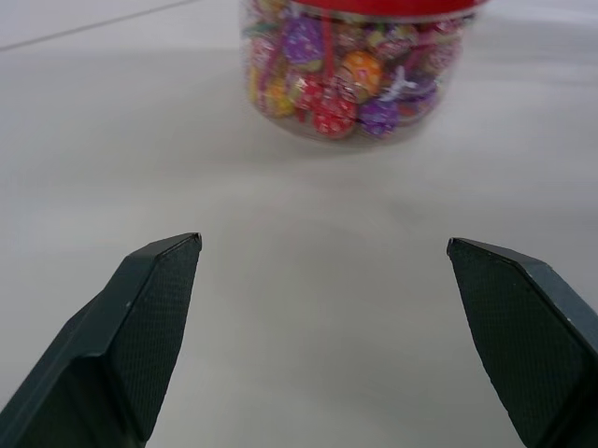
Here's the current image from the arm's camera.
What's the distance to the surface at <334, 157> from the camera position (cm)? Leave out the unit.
21.1
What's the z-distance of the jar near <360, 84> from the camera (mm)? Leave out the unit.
184
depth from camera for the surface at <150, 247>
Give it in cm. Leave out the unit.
8.5
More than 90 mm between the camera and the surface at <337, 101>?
Yes.
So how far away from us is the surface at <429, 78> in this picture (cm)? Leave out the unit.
19.3
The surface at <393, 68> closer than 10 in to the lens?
Yes.
